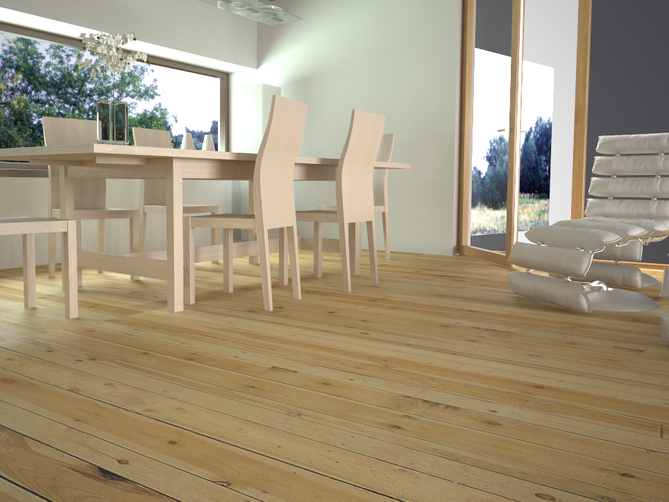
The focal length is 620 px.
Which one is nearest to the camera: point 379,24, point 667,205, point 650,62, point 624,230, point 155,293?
point 624,230

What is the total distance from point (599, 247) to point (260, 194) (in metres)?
1.61

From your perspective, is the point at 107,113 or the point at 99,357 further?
the point at 107,113

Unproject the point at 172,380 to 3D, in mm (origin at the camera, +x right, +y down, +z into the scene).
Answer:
(-497, 397, 1896)

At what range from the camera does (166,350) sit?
2.23 m

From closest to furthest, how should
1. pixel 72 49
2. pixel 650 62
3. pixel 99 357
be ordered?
pixel 99 357, pixel 650 62, pixel 72 49

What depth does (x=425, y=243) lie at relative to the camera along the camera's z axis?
5433mm

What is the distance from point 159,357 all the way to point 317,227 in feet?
6.38

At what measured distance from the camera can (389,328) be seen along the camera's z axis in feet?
8.55

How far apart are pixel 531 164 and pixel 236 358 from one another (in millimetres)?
29386

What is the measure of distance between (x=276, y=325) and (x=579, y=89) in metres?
3.39

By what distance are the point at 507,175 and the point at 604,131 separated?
882mm

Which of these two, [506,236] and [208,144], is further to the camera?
[208,144]

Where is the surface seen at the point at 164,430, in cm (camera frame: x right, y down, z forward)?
(-42, 44, 152)

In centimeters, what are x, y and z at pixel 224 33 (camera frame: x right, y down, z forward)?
(-106, -210, 587)

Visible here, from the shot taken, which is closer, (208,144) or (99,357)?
(99,357)

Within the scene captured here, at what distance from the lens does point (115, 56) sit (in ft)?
9.63

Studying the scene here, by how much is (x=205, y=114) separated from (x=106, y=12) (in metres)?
1.68

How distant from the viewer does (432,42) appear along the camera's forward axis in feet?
17.1

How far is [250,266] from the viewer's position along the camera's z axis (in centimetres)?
448

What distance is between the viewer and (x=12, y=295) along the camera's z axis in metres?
3.28

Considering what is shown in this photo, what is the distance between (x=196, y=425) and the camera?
1.55 meters

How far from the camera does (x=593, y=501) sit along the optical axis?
121 centimetres
